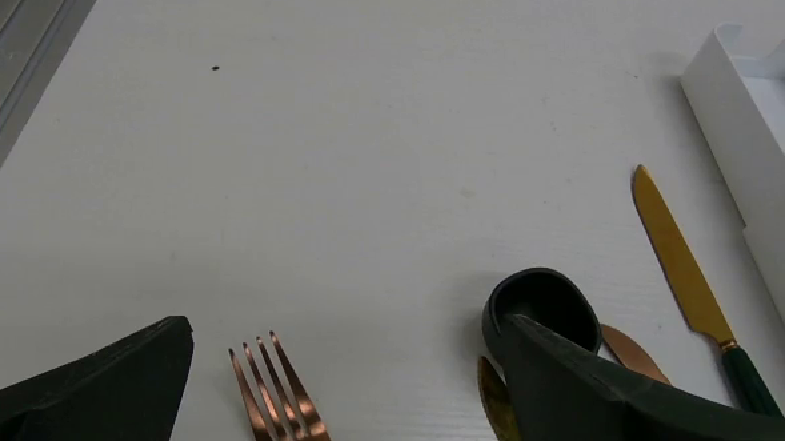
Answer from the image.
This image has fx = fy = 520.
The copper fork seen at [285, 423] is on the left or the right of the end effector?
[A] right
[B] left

B

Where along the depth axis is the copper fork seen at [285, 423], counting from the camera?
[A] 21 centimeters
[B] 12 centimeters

A

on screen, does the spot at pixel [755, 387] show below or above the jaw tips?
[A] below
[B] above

A

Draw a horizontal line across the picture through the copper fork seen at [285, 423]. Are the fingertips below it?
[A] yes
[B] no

B

